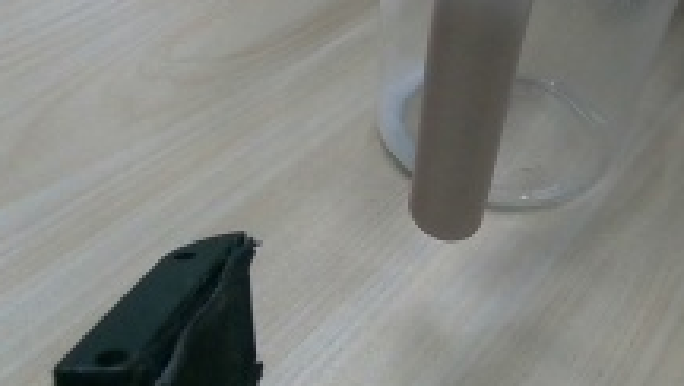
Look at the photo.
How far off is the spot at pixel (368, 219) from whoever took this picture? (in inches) 7.6 inches.
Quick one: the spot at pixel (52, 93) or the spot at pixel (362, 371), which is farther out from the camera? The spot at pixel (52, 93).
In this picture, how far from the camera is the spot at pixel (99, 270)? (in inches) 7.1 inches.
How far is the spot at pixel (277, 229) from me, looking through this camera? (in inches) 7.5 inches.
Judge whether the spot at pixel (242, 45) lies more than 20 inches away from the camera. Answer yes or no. No.
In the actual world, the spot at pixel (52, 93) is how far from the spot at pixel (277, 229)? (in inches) 3.7 inches.
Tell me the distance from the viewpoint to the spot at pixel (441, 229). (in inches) 6.1 inches.
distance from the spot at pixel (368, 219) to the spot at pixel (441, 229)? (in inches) 1.6 inches.
